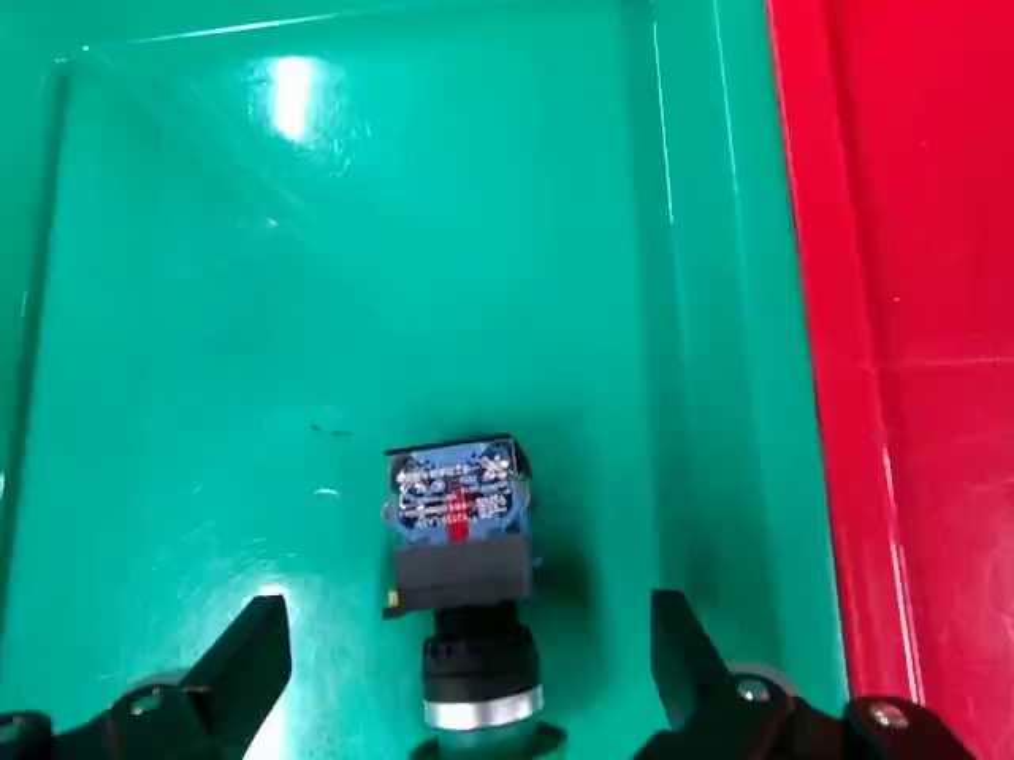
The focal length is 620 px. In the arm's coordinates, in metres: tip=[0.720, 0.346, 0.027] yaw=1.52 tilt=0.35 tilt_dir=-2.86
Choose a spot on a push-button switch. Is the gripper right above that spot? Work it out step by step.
Push-button switch: pixel (465, 554)
Where the gripper would land: (475, 597)
Offset right in the picture ≈ -0.001 m
Offset up in the picture ≈ 0.011 m
Picture right, in the arm's axes = (cos(yaw), sin(yaw)) = (cos(1.52), sin(1.52)) = (0.051, 0.999)
Picture up, in the arm's axes = (-sin(yaw), cos(yaw)) = (-0.999, 0.051)
Move = offset right × picture right + offset up × picture up = -0.001 × (0.051, 0.999) + 0.011 × (-0.999, 0.051) = (-0.011, 0.000) m
New position = tip + move = (0.720, 0.346) + (-0.011, 0.000) = (0.709, 0.346) m
Distance to move = √((-0.011)² + 0.000²) = 0.011 m
Lined up (within 0.02 m)? 0.011 < 0.02, so yes
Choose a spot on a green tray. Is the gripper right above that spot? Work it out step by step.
Green tray: pixel (316, 366)
Where the gripper would land: (475, 597)
Offset right in the picture ≈ -0.053 m
Offset up in the picture ≈ 0.066 m
Picture right, in the arm's axes = (cos(yaw), sin(yaw)) = (cos(1.52), sin(1.52)) = (0.051, 0.999)
Picture up, in the arm's axes = (-sin(yaw), cos(yaw)) = (-0.999, 0.051)
Move = offset right × picture right + offset up × picture up = -0.053 × (0.051, 0.999) + 0.066 × (-0.999, 0.051) = (-0.069, -0.050) m
New position = tip + move = (0.720, 0.346) + (-0.069, -0.050) = (0.651, 0.296) m
Distance to move = √((-0.069)² + (-0.050)²) = 0.085 m
Lined up (within 0.02 m)? 0.085 ≥ 0.02, so no
